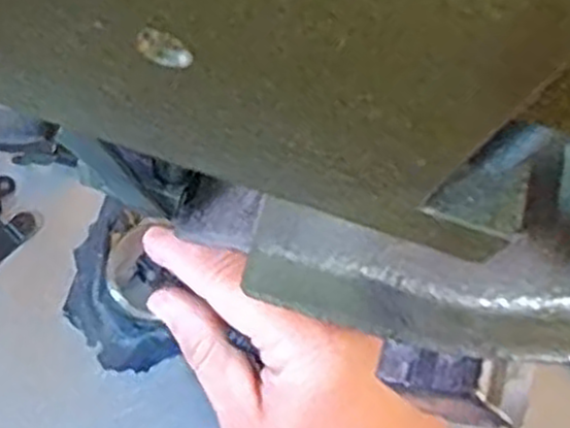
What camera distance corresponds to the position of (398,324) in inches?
6.02

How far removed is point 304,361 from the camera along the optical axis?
0.245 meters

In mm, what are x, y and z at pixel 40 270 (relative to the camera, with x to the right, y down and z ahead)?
(-105, 25, 334)

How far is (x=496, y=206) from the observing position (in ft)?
0.356

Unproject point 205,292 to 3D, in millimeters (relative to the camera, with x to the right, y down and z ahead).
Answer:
(-27, 26, 266)

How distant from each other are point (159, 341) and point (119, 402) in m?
0.029

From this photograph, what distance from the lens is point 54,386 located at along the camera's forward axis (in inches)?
12.63

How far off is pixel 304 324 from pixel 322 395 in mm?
21

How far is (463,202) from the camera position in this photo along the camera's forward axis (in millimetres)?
108

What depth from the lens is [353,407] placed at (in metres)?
0.243

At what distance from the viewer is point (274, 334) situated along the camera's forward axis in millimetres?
253

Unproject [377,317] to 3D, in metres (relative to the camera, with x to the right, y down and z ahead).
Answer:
(0.017, 0.019, 0.157)

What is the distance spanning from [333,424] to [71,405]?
12.6cm

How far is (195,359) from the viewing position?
0.278 m

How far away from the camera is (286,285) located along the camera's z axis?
0.177 m
